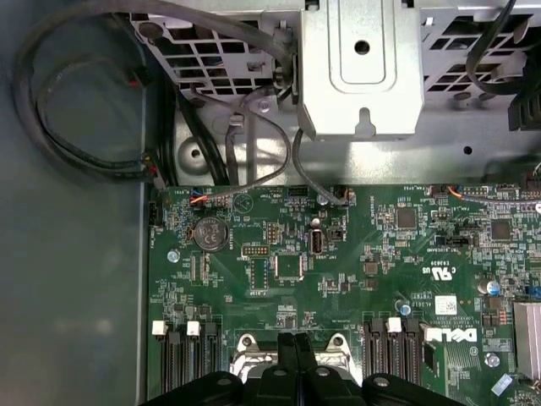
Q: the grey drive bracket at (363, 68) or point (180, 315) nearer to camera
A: grey drive bracket at (363, 68)
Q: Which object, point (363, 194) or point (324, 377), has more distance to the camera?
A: point (363, 194)
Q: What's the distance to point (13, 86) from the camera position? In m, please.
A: 0.109
